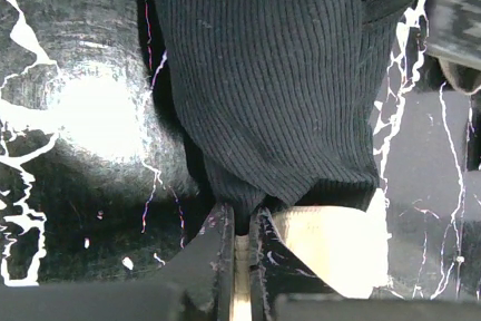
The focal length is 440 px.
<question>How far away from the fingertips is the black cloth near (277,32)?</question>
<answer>6.6 centimeters.</answer>
